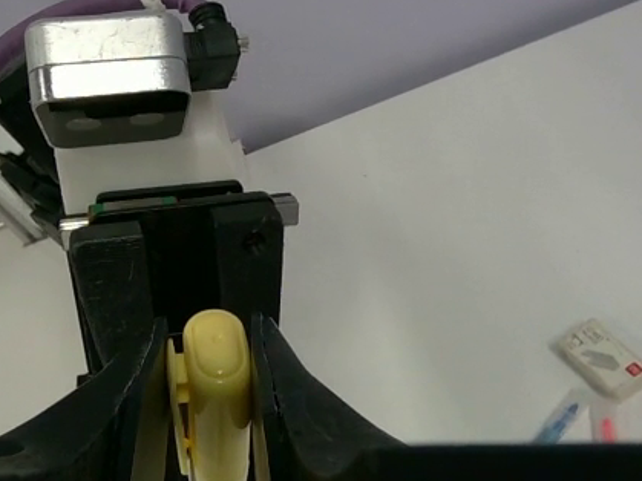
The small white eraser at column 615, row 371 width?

I'd say 35 millimeters.

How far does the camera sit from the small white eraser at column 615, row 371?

Roughly 399 millimeters from the viewpoint.

